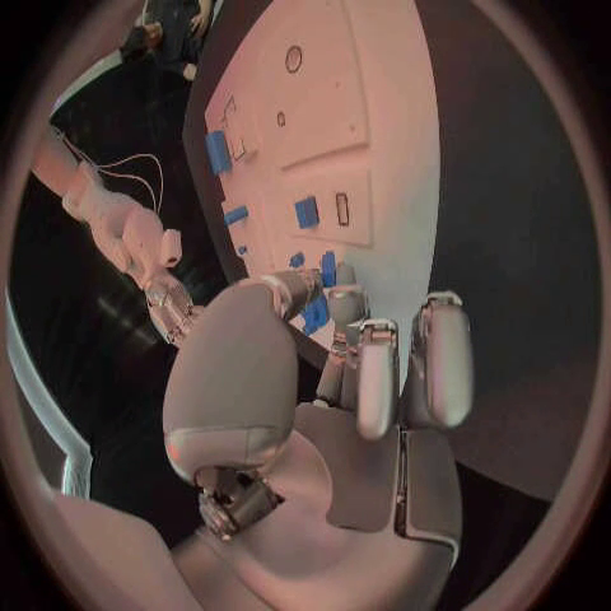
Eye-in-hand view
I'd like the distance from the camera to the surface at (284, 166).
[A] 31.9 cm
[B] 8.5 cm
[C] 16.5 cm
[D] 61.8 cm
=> C
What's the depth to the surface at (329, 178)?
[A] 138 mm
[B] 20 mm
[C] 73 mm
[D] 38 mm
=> A
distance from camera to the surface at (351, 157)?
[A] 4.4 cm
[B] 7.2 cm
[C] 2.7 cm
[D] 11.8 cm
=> D
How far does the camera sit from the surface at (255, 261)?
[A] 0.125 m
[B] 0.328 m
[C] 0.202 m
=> B
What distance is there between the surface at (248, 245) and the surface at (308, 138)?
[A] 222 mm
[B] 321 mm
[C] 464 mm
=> A
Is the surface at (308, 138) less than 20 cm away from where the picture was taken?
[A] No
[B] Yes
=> B
